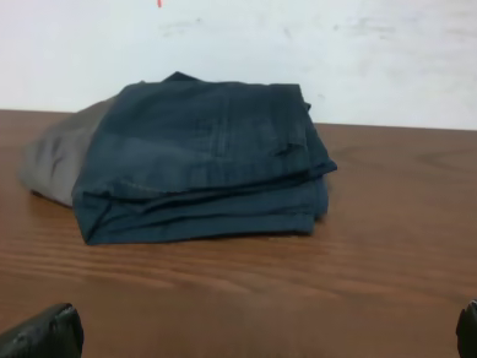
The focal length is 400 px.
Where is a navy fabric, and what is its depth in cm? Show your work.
Location: (207, 164)
Edge pixels: (84, 160), (327, 152)
Size in the image = √((327 − 84)² + (160 − 152)²) = 243 px
True size ≈ 24.2 cm
Distance = focal length × true size / size in the image = 400 × 24.2 / 243 = 39.8 cm
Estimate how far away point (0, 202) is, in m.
0.413
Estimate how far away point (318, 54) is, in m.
0.553
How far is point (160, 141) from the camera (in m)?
0.426
